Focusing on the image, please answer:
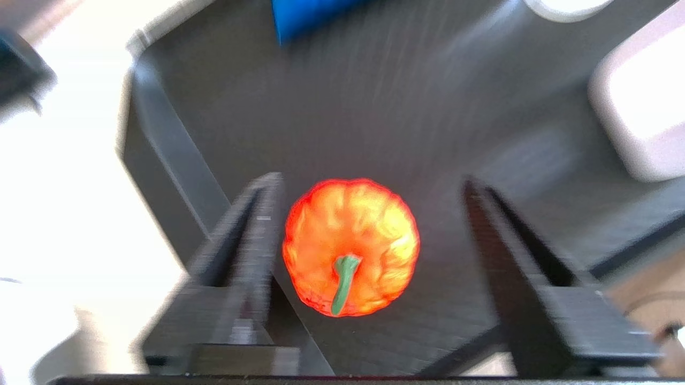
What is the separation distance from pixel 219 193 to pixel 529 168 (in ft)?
0.684

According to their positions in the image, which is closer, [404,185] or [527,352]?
[527,352]

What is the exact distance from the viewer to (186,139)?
242mm

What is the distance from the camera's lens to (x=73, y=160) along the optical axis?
0.257 metres

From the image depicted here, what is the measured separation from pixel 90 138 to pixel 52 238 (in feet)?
0.258

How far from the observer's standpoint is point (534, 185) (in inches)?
8.83

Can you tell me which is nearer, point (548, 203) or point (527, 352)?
point (527, 352)

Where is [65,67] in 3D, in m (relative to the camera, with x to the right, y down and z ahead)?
(-0.211, -0.096, 0.262)

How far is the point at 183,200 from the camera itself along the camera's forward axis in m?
0.220

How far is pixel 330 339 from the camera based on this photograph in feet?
0.736

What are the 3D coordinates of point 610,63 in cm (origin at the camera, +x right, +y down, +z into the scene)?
(17.2, -8.3, 21.9)

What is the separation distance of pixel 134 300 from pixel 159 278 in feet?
0.079

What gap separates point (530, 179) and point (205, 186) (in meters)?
0.216

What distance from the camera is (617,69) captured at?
0.696ft

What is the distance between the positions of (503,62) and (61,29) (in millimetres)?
327

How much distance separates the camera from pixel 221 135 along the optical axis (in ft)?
0.796

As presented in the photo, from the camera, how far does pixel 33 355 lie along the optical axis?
0.715 ft

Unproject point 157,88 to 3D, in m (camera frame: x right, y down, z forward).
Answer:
(-0.133, -0.076, 0.247)

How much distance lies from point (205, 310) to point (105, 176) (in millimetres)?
237

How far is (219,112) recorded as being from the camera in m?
0.244

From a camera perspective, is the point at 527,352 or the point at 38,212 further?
the point at 38,212
